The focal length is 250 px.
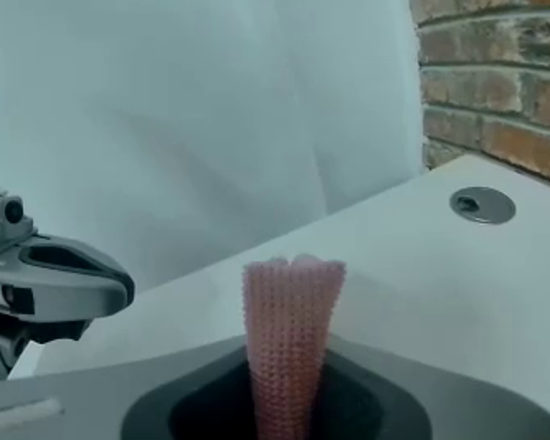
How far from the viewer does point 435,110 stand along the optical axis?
319mm

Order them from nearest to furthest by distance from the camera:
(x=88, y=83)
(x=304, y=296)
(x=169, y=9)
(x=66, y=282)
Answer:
(x=304, y=296) < (x=66, y=282) < (x=169, y=9) < (x=88, y=83)

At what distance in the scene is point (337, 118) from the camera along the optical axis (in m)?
0.351

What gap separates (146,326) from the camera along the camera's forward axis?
0.219m

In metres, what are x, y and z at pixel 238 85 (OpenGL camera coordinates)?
(-0.051, 0.183, -0.312)

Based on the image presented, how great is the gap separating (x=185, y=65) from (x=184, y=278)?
10.63 inches

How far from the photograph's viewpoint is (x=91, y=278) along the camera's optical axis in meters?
0.143

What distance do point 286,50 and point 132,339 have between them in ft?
1.254

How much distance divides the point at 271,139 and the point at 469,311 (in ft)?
1.036

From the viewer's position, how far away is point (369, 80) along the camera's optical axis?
0.326m

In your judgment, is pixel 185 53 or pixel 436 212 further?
pixel 185 53

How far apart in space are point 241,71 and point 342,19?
160 mm

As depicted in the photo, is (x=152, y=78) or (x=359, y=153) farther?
(x=359, y=153)

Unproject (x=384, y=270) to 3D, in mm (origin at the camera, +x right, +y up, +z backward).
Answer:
(89, -42, -192)

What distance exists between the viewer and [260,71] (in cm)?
30.7

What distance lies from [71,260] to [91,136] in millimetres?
236

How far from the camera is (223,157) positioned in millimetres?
360

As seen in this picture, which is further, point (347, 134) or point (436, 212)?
point (347, 134)

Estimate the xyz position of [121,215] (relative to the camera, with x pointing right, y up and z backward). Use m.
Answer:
(-0.252, 0.006, -0.375)

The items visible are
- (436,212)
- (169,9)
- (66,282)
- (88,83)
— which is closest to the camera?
(66,282)

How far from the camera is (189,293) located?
0.241m

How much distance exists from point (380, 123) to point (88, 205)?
19.42 inches

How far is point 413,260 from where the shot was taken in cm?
18.8
